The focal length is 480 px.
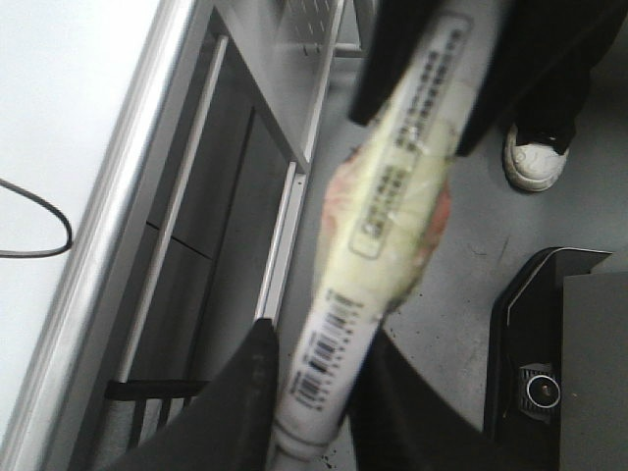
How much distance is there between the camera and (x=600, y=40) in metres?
0.844

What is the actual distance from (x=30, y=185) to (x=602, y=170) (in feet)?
3.512

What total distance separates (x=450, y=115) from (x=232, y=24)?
38.2 cm

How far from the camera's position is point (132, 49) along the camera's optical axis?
0.907 feet

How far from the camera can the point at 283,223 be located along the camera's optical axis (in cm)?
66.2

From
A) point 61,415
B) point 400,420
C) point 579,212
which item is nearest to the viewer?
point 400,420

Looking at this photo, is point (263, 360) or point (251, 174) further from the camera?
point (251, 174)

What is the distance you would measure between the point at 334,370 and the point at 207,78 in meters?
0.356

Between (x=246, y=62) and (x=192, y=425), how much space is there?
43.1cm

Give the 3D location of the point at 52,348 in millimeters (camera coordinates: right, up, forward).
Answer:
(-127, -64, 237)

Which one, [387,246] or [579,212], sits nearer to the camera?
[387,246]

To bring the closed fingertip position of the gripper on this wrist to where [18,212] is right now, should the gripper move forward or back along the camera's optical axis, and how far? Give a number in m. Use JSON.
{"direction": "forward", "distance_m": 0.114}

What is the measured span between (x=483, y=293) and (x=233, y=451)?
98.8cm

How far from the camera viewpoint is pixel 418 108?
8.5 centimetres

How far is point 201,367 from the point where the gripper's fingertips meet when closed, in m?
0.959

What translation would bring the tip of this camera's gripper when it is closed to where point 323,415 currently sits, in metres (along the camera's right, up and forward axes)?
(0.002, -0.005, -0.024)

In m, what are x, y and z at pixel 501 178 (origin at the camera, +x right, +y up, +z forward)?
(0.407, 0.082, 1.054)

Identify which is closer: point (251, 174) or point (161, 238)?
point (161, 238)

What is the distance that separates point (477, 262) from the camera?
1004mm

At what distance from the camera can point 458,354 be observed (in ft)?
3.119

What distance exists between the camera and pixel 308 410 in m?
0.091

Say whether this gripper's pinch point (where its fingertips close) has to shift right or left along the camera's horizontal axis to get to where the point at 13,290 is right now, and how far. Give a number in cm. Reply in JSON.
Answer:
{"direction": "left", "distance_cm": 14.0}

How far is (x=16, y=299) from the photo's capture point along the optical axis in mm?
229

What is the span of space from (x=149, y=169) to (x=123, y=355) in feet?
0.462

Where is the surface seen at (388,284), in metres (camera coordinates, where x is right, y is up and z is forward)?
(0.014, -0.013, 0.091)

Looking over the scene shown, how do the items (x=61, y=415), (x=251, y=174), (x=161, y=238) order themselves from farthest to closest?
1. (x=251, y=174)
2. (x=161, y=238)
3. (x=61, y=415)

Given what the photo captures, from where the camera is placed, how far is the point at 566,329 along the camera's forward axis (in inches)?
29.66
